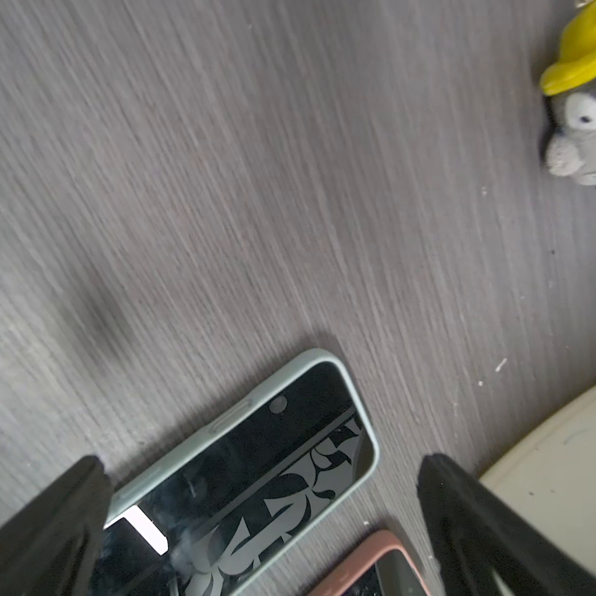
Relative to where the gripper currently aims, the pink-cased phone lies 0.072 m right and 0.114 m down.
The axial distance from the jaws to the pink-cased phone is 0.044 m.
